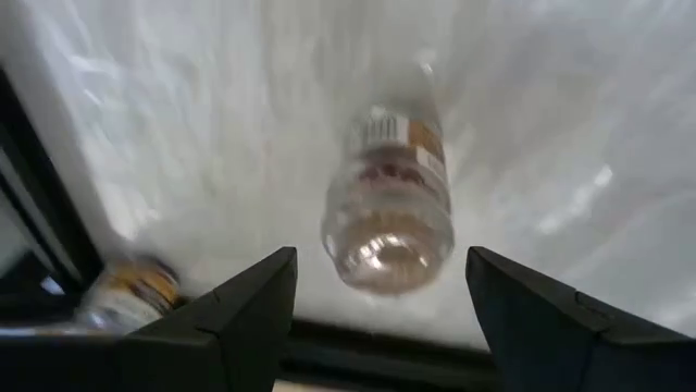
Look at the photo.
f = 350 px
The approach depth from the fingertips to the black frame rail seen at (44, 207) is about 70mm.
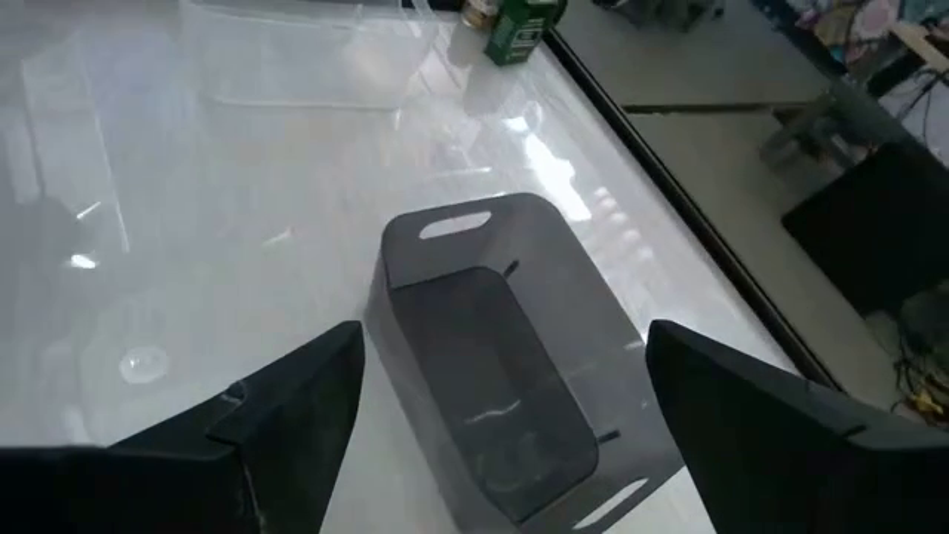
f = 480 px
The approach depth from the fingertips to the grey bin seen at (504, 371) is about 206mm.
